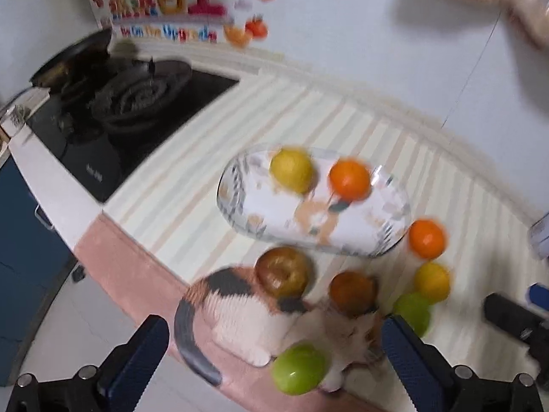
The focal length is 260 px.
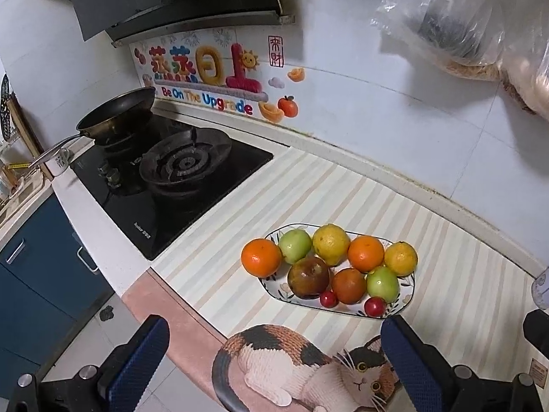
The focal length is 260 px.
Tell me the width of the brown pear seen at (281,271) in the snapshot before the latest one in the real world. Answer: That'd be about 6.5 cm.
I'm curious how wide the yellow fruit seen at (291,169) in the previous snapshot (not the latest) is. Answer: I'd estimate 6.4 cm.
